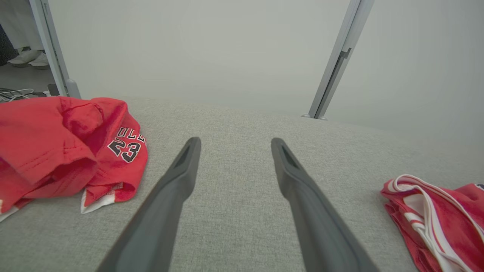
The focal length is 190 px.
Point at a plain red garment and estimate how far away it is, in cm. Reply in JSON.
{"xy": [73, 142], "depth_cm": 16.7}
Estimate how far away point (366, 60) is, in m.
0.62
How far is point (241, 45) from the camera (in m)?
0.63
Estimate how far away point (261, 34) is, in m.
0.60
